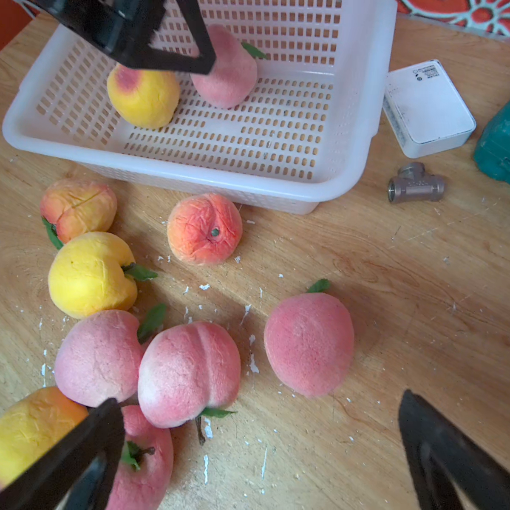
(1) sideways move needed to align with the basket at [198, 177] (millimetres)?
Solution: Left by 52 mm.
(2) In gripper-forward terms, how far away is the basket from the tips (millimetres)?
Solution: Roughly 162 mm.
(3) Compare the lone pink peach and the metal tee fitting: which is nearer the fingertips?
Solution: The lone pink peach.
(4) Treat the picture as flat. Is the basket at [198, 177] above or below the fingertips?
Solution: Above.
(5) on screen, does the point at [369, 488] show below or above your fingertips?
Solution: Below.
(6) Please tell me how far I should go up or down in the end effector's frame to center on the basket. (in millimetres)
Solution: Up by 34 mm.
